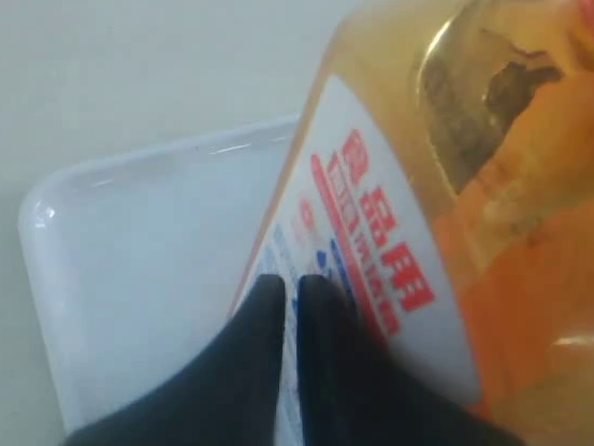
Need depth of the spot at (212, 242) from the camera.
11.6 inches.
Say whether the spot at (215, 396) is located less than 4.2 inches from the camera that shot this. (Y/N)
Y.
I want to know how far the spot at (184, 91) is from the camera.
13.8 inches.
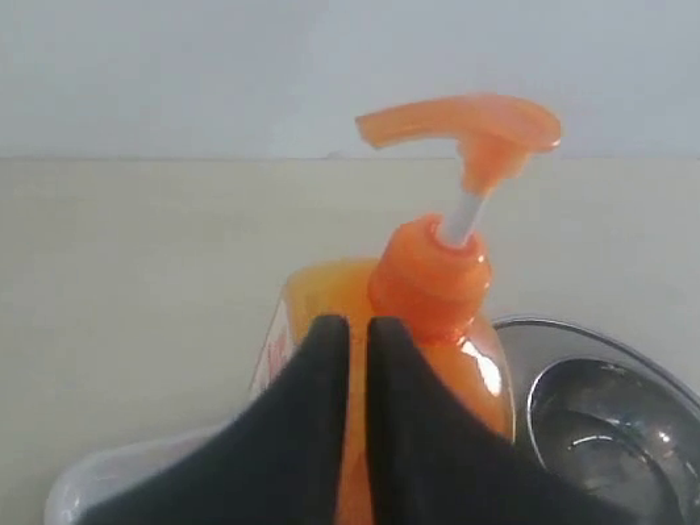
Need depth of the spot at (586, 158) from the camera.
34.0 inches.
Say whether the spot at (144, 336) is located less than 9 inches from the camera that shot this. (Y/N)
N.
I want to know how far the spot at (321, 98) is from the camera.
25.2 inches.
